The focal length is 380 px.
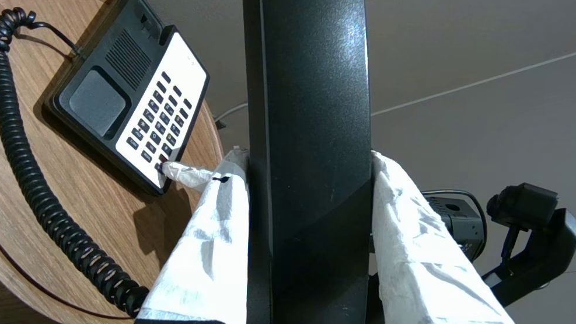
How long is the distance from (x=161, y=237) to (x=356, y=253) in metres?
0.409

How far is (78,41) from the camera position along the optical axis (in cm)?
42.2

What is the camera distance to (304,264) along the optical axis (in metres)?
0.100

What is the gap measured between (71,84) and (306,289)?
352 mm

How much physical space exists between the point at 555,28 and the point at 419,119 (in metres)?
0.360

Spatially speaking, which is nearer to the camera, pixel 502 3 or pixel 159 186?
pixel 159 186

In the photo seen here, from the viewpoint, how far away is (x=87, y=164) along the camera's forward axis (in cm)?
39.0

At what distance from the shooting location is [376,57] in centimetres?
89.6

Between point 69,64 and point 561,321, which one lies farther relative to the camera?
point 561,321

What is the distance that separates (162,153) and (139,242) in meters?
0.109

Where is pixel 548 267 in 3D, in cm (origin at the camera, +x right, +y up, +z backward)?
(19.5, -7.9, -28.6)

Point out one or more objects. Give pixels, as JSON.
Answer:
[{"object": "coiled cord", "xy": [24, 159]}, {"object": "handset", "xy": [307, 112]}]

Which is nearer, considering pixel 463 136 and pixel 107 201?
pixel 107 201

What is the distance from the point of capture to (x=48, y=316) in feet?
1.008

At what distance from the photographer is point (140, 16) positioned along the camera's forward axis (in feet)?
1.481

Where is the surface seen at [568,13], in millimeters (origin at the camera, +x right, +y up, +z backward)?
(596, 315, -844)

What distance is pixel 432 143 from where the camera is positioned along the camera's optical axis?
3.509 ft

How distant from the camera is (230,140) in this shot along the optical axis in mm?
1153
